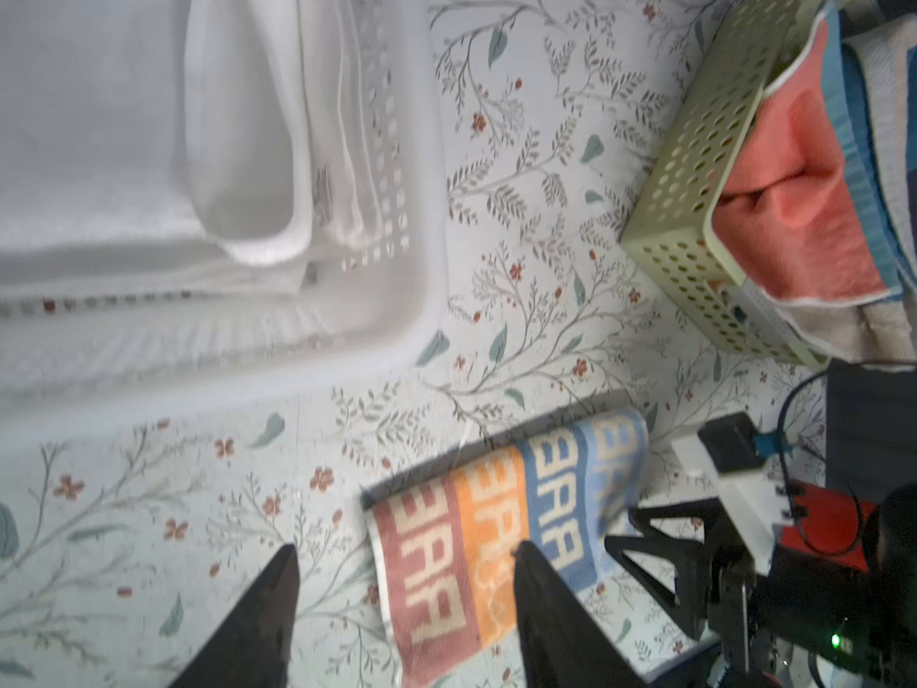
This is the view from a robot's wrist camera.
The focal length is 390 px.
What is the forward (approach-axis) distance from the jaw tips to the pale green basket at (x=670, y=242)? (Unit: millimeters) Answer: The pale green basket at (x=670, y=242) is 256 mm ahead.
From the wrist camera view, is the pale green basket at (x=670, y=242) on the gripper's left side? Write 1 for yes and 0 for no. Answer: 0
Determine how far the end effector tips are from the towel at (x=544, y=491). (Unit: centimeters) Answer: roughly 26.4 cm
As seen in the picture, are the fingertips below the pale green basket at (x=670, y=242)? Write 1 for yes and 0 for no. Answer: 1.
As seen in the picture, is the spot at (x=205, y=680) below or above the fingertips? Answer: In the picture, the spot at (x=205, y=680) is below the fingertips.
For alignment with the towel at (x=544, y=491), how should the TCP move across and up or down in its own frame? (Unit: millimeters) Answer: The sideways and vertical offset from the gripper's axis to the towel at (x=544, y=491) is 119 mm right and 159 mm down.
